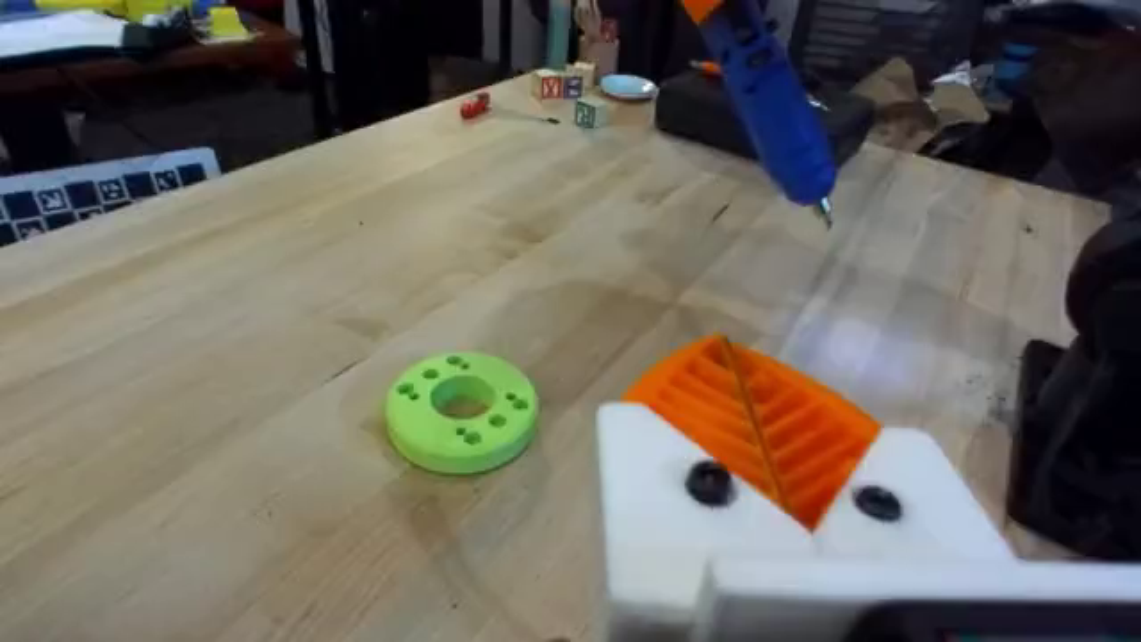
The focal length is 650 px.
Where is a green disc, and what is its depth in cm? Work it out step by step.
Pixel: (460, 407)
Opposite edges: (385, 413), (535, 413)
Apparent size = 535 − 385 = 150 px
True size ≈ 8.5 cm
Distance from the camera = focal length × true size ÷ apparent size = 650 × 8.5 ÷ 150 = 36.8 cm
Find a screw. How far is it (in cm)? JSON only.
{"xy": [706, 480], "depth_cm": 11.3}
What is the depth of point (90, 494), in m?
0.33
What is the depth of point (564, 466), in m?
0.37
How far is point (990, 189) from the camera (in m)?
0.77
